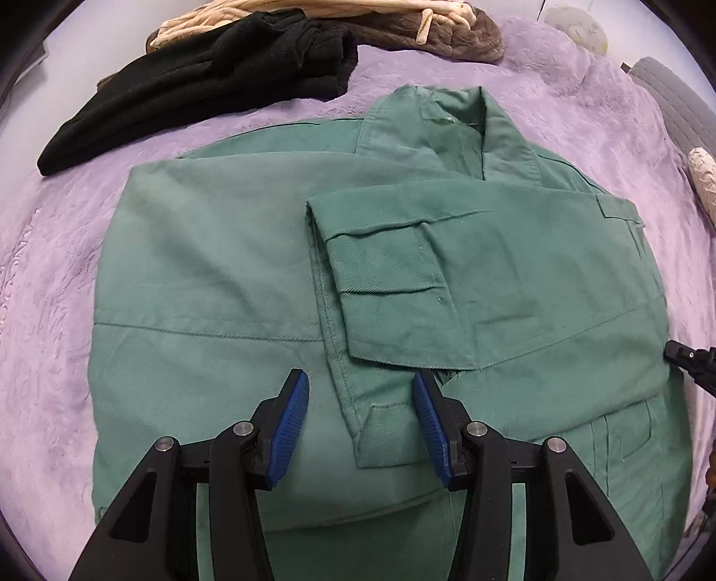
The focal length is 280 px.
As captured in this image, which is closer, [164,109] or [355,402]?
[355,402]

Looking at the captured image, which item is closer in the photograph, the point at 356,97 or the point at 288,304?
the point at 288,304

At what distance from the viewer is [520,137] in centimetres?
19.1

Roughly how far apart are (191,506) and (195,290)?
0.306 ft

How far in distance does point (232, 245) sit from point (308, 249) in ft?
0.13

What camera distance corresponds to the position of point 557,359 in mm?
131

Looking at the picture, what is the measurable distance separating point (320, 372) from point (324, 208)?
7.9 centimetres

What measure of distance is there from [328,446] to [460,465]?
5.7 centimetres

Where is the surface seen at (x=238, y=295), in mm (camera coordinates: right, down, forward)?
(-54, -4, 118)

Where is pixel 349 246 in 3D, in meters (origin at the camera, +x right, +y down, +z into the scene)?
(-0.004, -0.027, 0.128)

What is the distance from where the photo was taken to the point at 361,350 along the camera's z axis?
0.12m

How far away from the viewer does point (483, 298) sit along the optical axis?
0.455 ft

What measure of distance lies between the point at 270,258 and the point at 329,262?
0.03 m

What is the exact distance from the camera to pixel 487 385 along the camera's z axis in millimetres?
121

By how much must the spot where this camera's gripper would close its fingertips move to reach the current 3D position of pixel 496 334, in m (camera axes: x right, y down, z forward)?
(0.072, -0.019, 0.001)

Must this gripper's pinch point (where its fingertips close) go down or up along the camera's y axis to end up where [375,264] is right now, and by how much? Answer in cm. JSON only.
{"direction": "up", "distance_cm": 5.3}

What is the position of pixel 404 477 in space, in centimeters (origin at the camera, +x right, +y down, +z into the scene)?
(2.0, 7.4, 10.2)

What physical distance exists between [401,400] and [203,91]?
11.64 inches

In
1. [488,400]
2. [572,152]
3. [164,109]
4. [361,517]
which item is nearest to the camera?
[361,517]

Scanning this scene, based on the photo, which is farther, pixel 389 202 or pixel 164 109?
pixel 164 109

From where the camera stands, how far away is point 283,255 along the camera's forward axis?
128 mm

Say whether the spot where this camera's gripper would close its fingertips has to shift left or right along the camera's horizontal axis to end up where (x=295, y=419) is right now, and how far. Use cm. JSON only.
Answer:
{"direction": "left", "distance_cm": 2.2}

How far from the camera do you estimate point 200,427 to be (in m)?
0.09

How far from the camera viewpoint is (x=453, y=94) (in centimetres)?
20.0

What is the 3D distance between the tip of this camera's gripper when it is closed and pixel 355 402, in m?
0.02

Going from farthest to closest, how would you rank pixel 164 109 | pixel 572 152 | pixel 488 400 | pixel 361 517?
pixel 572 152
pixel 164 109
pixel 488 400
pixel 361 517

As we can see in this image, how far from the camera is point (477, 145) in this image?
0.20m
